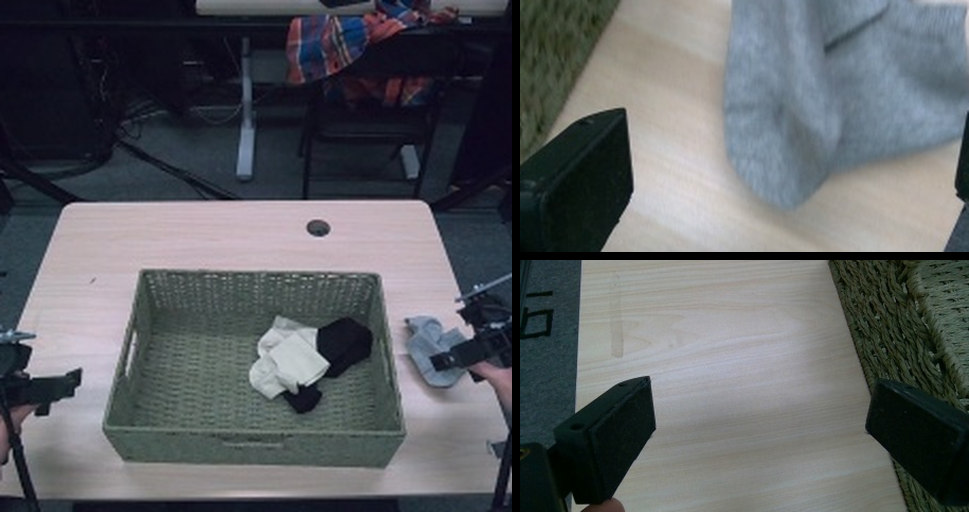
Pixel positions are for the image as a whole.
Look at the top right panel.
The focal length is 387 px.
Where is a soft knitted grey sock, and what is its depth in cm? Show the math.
Location: (845, 77)
Edges: (728, 49), (966, 49)
Span in the image = 966 - 728 = 238 px
Real span ≈ 10.2 cm
Depth = focal length * real span / span in the image = 387 * 10.2 / 238 = 16.6 cm
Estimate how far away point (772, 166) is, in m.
0.175
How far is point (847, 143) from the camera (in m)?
0.173
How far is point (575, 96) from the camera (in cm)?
18.9
